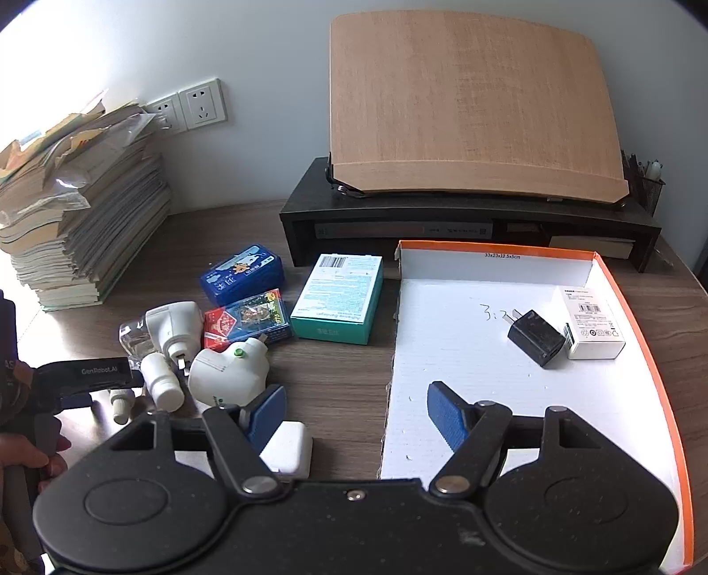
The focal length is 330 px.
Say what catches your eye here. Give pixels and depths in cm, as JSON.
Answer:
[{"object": "black monitor riser", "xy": [443, 212], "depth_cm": 32.3}, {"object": "black charger", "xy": [536, 339], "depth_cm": 25.0}, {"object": "tilted wooden board", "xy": [469, 102], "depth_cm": 31.5}, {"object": "white adapter", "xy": [290, 451], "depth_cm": 20.2}, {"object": "white box", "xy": [593, 327], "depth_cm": 24.1}]

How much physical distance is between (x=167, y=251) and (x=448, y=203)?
43.7 centimetres

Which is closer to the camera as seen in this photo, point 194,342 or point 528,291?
point 194,342

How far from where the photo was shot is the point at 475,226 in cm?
38.9

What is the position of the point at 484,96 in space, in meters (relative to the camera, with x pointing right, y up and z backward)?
(0.152, 0.253, -0.310)

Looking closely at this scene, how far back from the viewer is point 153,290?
403 millimetres

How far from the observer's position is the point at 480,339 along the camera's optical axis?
0.283 m

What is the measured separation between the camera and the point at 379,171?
1.096 feet

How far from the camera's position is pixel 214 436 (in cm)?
7.3

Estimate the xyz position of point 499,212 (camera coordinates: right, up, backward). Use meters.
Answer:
(0.150, 0.100, -0.311)

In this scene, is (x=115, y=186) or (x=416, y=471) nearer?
(x=416, y=471)

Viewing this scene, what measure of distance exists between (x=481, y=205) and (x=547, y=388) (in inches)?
7.69

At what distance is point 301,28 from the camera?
1.153 feet

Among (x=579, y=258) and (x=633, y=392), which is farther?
(x=579, y=258)

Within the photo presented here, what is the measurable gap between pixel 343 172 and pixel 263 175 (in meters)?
0.258

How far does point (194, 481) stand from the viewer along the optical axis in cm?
5.3

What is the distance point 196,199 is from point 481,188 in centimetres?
52.9

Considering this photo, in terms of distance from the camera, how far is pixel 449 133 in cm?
32.7
